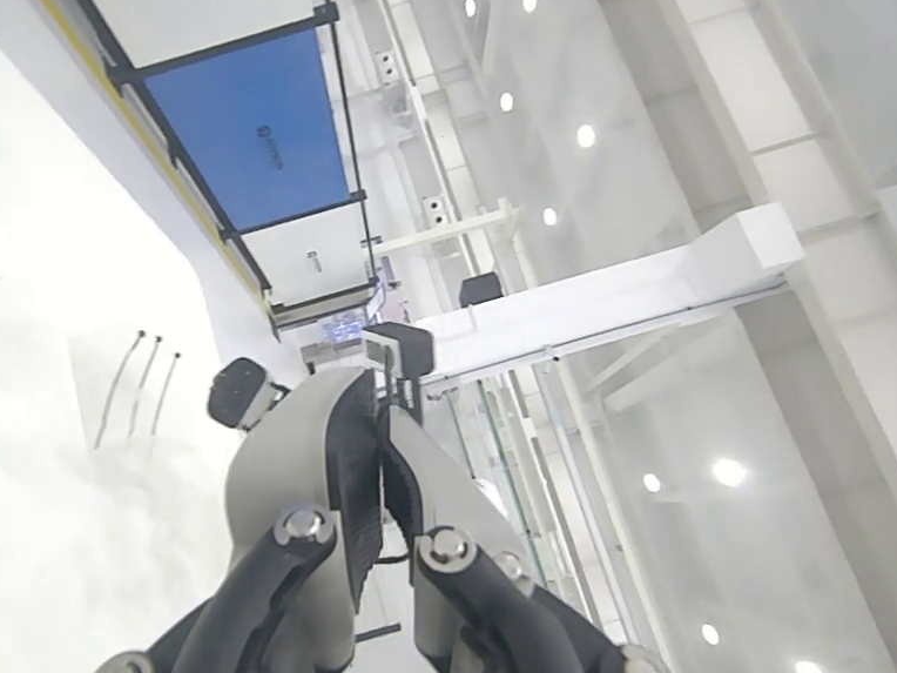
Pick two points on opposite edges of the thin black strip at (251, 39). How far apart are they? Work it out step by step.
Actual size ≈ 77.0 cm
Edge pixels: (143, 77), (337, 10)
Size in pixels = √((337 - 143)² + (77 - 10)²) = 205 px
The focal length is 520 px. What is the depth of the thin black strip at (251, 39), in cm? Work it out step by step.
Depth = focal length · actual size / size in pixels = 520 · 77.0 / 205 = 195.3 cm
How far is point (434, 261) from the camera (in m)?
4.858
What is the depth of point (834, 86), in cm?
276.9
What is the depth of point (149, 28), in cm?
184.1
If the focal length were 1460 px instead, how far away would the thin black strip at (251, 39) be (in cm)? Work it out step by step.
Depth = focal length · actual size / size in pixels = 1460 · 77.0 / 205 = 548.4 cm
